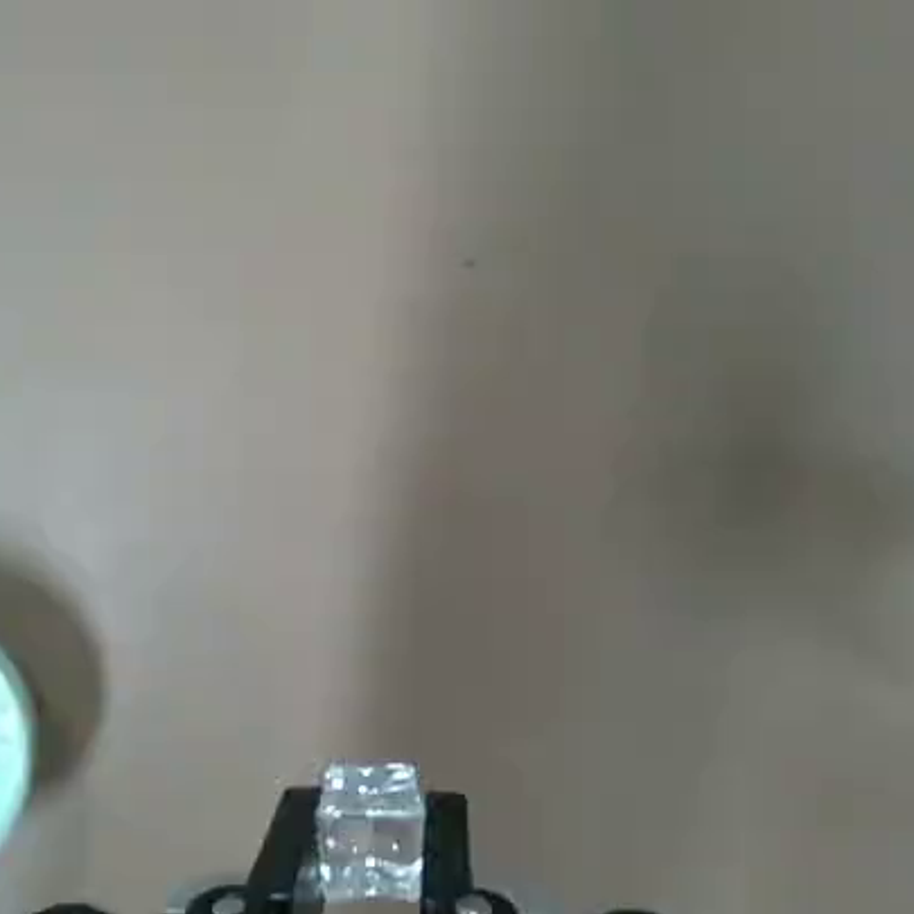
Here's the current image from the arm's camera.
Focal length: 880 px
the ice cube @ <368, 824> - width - 16mm.
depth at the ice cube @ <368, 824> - 131mm.
